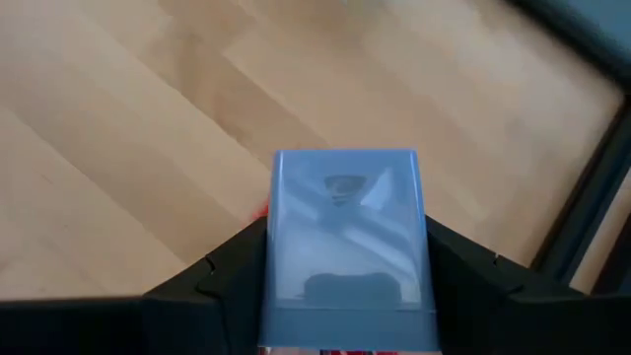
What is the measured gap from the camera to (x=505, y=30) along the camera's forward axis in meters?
0.319

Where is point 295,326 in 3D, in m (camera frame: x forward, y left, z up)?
(0.077, 0.005, -0.037)

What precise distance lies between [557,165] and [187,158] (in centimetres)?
32.5

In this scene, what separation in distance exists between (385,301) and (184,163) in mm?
210

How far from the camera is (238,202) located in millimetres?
246

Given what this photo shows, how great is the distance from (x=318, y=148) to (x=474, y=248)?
19.4 cm

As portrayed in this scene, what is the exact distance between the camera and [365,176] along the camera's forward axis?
3.59 inches

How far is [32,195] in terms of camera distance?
0.744 ft

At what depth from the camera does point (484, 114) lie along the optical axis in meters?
0.294

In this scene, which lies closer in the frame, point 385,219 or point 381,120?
point 385,219

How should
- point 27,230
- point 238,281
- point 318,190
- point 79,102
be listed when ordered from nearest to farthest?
1. point 238,281
2. point 318,190
3. point 27,230
4. point 79,102

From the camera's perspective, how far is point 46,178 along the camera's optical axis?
0.231 m

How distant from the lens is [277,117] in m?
0.266

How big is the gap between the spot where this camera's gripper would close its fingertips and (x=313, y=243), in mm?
27

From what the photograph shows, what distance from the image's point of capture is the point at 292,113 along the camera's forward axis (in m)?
0.268

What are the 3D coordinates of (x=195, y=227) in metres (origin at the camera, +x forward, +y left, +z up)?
(0.238, 0.089, -0.038)

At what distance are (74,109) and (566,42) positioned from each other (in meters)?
0.459

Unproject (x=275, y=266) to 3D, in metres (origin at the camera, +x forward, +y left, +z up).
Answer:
(0.084, 0.010, -0.024)

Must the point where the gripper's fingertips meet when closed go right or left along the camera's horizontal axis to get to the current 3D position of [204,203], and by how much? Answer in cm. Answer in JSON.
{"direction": "left", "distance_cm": 9.4}

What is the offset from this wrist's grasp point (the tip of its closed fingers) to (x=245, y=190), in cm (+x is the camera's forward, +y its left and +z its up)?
(14.0, 6.4, 0.7)

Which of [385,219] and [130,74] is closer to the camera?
[385,219]

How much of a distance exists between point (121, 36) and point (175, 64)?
1.97 inches

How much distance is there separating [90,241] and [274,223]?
20.5 centimetres

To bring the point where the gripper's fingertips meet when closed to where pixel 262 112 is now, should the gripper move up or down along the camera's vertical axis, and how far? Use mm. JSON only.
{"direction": "up", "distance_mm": 71}

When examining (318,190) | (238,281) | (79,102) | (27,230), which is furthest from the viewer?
(79,102)

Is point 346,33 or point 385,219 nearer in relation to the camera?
point 385,219

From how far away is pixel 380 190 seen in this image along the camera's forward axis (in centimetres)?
8.9
